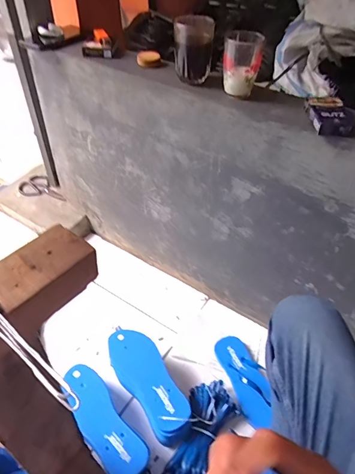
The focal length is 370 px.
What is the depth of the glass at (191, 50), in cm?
67.0
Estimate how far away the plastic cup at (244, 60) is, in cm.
64.2
